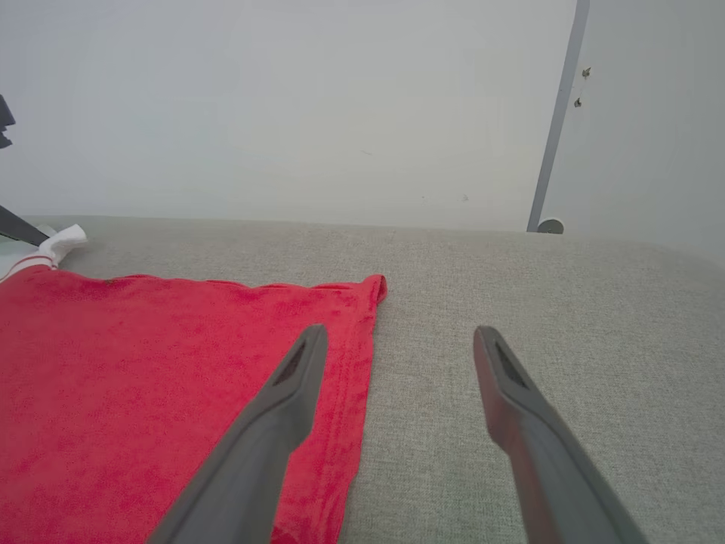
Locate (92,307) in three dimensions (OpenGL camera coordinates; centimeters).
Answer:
(-20.3, -2.7, -29.7)

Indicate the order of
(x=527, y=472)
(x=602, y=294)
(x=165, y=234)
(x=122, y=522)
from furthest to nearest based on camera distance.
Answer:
1. (x=165, y=234)
2. (x=602, y=294)
3. (x=122, y=522)
4. (x=527, y=472)

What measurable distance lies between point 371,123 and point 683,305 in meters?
0.41

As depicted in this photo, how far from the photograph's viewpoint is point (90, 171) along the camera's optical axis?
63.5 centimetres

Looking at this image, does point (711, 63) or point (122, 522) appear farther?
point (711, 63)

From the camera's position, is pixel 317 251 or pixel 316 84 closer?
pixel 317 251

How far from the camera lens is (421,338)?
0.810ft

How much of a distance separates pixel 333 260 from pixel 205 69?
36.5cm

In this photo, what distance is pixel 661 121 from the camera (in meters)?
0.48

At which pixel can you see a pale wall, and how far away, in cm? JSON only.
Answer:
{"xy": [291, 112], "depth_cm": 52.6}

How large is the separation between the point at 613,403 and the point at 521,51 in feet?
1.35

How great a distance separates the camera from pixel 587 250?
0.33 meters

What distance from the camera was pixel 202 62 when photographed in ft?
1.66

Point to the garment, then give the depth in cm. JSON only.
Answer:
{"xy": [101, 378], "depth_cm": 24.0}

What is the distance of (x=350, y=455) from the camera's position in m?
0.19

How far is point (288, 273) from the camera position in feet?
1.04

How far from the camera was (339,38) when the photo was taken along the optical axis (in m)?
0.46

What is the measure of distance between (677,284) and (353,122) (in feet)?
1.38

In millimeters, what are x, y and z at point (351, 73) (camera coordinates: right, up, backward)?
(-13, 255, -481)
